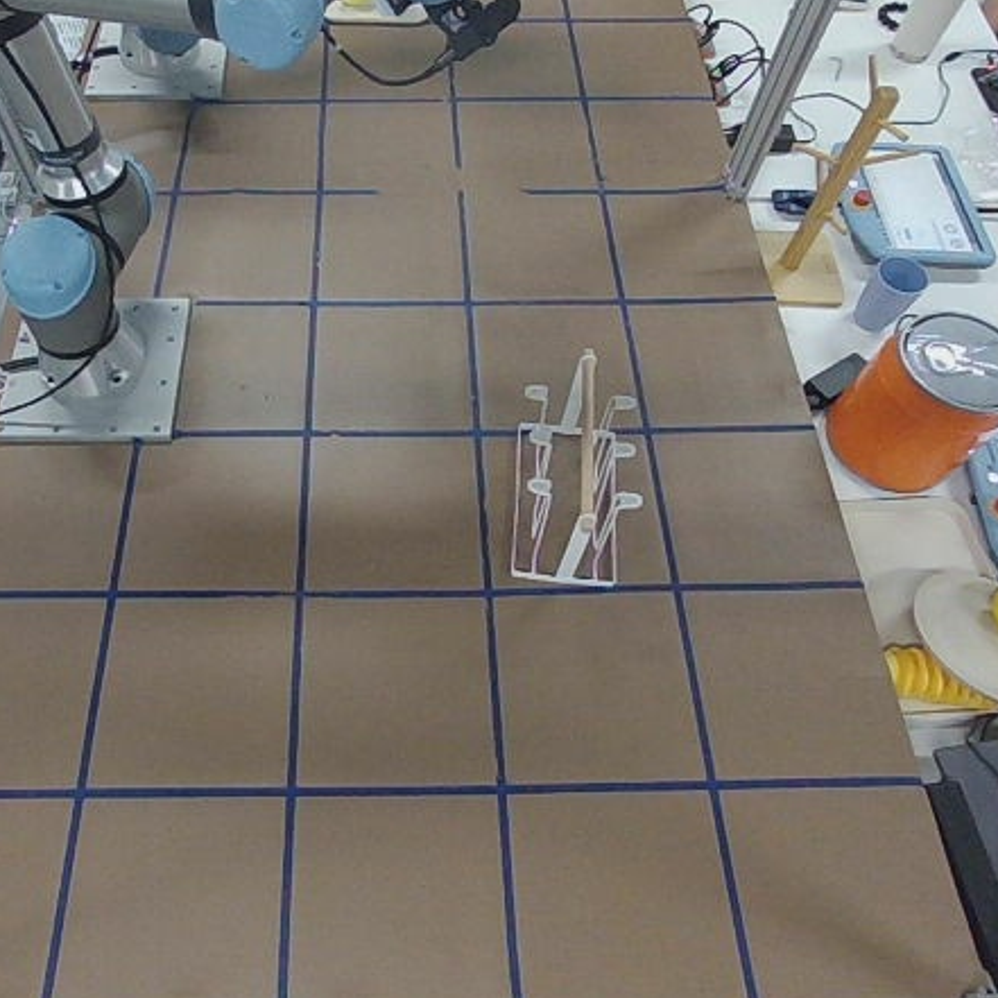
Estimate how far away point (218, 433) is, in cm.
118.1
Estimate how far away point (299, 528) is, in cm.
110.9
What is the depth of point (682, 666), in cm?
101.0
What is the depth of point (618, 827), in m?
0.92
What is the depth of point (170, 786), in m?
0.95
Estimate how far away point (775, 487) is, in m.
1.13
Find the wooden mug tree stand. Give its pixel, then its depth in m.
(809, 270), 1.407 m
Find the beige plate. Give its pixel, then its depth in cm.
(958, 618), 108.6 cm
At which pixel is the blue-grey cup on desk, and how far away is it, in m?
(897, 284), 1.308 m
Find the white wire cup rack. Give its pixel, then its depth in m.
(562, 469), 1.145 m
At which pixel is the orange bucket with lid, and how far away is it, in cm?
(947, 383), 105.7 cm
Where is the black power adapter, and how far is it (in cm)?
(820, 390), 125.5 cm
